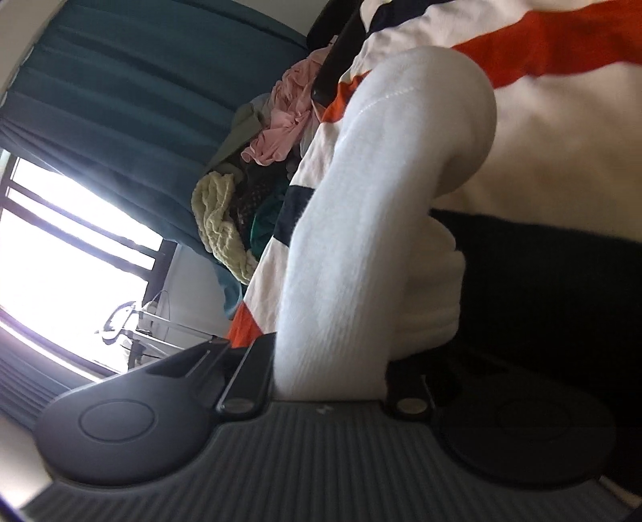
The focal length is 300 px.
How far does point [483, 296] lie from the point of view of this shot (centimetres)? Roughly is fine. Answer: approx. 15 centimetres
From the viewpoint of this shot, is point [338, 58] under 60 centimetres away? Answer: no
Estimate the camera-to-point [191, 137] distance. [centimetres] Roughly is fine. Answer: approx. 143 centimetres
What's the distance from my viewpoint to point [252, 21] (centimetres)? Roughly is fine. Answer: approx. 144 centimetres
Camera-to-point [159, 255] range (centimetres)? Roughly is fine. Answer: approx. 160 centimetres
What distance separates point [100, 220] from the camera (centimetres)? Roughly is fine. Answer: approx. 145 centimetres
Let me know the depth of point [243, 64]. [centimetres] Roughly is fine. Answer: approx. 149 centimetres
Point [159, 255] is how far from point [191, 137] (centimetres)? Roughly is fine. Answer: approx. 72 centimetres
